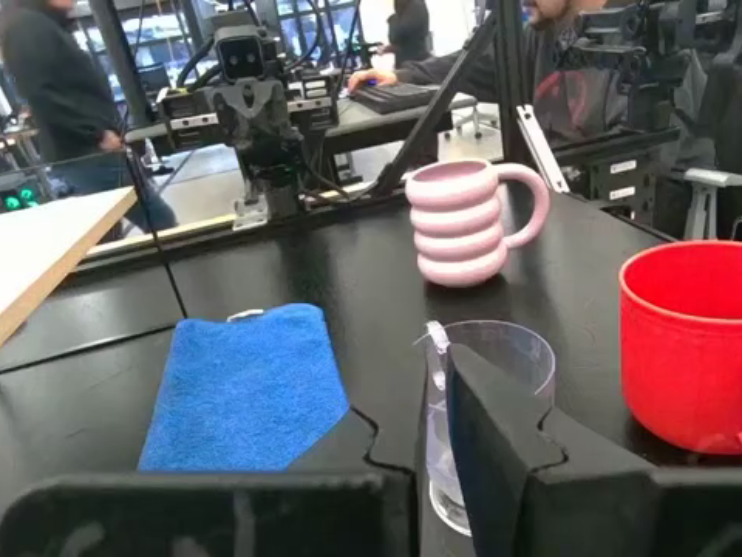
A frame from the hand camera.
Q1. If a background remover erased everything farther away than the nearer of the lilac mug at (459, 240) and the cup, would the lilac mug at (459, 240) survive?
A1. No.

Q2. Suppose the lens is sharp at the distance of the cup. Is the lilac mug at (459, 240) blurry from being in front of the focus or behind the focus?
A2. Behind the focus.

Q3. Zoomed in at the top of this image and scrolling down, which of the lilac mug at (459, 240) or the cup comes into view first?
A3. The lilac mug.

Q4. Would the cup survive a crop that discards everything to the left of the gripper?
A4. Yes.

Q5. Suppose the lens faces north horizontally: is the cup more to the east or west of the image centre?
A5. East.

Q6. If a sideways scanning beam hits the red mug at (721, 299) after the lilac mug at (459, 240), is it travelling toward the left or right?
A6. Right.

